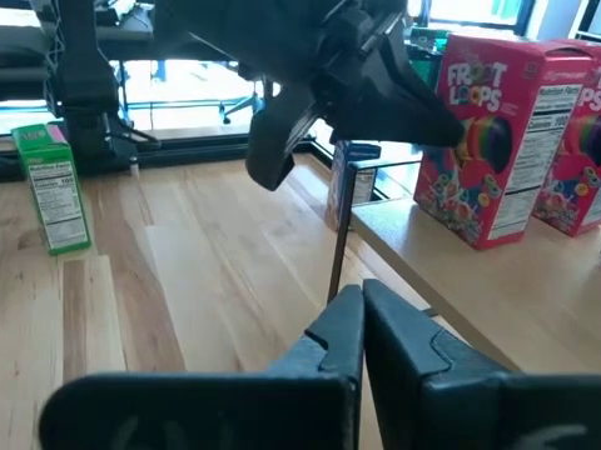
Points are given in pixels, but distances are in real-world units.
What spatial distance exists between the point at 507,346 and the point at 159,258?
385 mm

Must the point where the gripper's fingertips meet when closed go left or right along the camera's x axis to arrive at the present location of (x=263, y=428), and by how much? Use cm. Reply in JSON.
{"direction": "left", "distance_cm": 2.0}

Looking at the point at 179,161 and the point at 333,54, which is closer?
the point at 333,54

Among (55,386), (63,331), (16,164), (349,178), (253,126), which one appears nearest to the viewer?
(253,126)

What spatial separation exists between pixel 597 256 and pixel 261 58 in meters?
0.253

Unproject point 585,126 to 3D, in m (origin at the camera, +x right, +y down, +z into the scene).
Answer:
(0.188, -0.065, 0.255)

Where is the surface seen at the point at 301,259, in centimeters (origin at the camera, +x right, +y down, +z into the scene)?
(0.2, 4.1, 49.0)

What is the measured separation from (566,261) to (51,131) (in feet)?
1.599

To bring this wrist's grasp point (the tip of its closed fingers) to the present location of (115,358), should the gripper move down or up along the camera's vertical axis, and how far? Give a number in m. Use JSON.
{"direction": "down", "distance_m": 0.093}

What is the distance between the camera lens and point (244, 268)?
46.6cm

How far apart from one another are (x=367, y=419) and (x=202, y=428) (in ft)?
1.021

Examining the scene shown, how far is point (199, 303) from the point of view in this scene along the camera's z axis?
1.354 feet

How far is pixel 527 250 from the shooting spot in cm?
26.0

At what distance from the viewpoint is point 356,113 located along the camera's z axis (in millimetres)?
250

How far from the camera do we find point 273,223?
55.7 centimetres

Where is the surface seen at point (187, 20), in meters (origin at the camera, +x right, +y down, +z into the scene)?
(-0.070, -0.126, 0.254)

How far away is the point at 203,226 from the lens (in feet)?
1.757

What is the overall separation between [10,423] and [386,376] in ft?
1.081

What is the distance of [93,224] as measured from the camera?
522mm

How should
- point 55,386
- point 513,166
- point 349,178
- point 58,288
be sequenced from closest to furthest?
point 513,166, point 349,178, point 55,386, point 58,288

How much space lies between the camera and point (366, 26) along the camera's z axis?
234 mm

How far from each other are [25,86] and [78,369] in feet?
2.662

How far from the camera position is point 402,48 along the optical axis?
10.02 inches

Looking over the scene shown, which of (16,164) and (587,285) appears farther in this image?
(16,164)

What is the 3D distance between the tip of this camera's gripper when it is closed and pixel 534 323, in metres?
0.142

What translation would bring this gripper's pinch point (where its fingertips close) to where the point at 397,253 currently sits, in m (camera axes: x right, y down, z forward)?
(0.043, -0.001, 0.141)

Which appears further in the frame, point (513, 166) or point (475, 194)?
point (475, 194)
